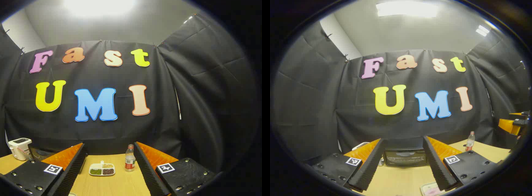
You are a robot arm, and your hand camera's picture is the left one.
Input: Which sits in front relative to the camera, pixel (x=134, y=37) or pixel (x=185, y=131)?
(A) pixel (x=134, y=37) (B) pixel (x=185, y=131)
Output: (B) pixel (x=185, y=131)
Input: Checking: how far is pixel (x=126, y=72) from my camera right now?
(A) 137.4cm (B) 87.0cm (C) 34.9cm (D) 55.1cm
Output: (B) 87.0cm
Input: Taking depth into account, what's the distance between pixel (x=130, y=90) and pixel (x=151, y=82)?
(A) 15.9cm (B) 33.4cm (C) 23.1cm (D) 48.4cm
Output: (C) 23.1cm
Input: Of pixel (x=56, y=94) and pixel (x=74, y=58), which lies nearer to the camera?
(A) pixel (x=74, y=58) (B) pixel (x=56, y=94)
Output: (B) pixel (x=56, y=94)
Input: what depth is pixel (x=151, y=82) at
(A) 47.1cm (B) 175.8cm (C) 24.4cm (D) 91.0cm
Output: (D) 91.0cm
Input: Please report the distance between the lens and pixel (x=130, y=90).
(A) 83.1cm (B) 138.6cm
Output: (A) 83.1cm
